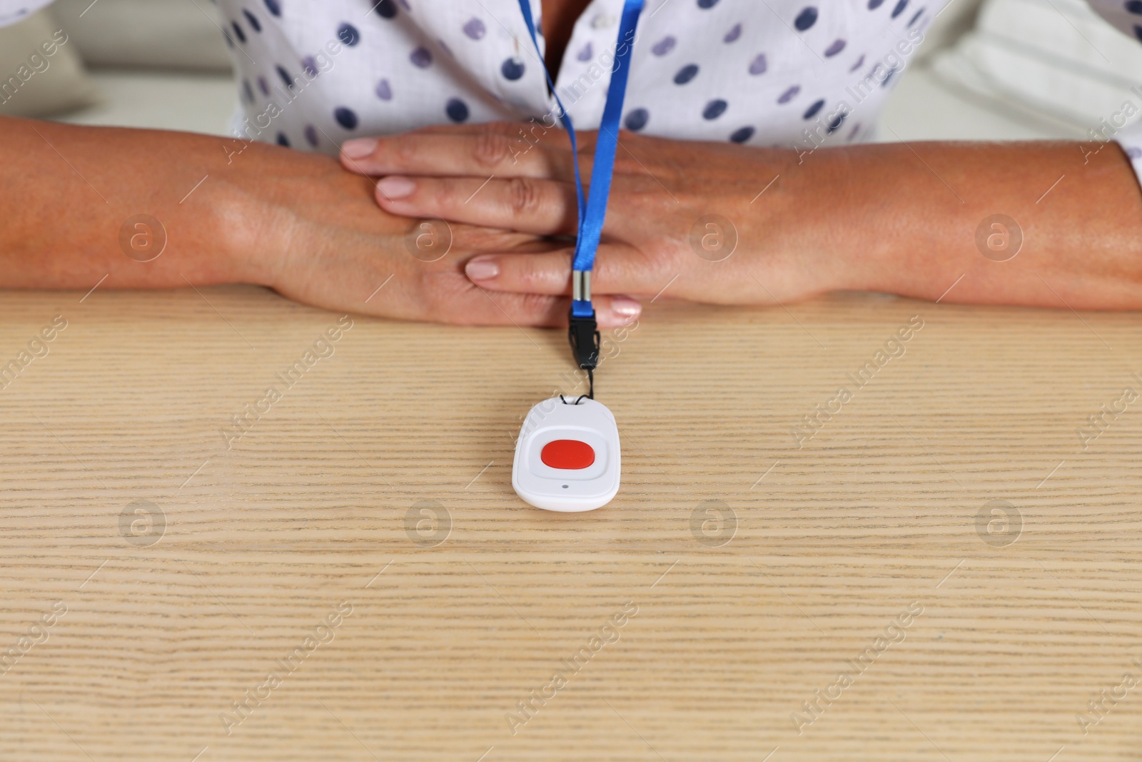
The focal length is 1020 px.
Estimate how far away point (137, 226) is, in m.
0.458
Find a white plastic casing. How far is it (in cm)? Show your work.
Position in the image: (568, 480)
Endpoints: (552, 510), (584, 399)
Size in pixels = √((584 − 552)² + (510 − 399)²) = 116 px
True size ≈ 4.3 cm
Depth = focal length × true size / size in pixels = 1020 × 4.3 / 116 = 37.8 cm
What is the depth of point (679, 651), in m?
0.340
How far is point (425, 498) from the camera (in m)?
0.380
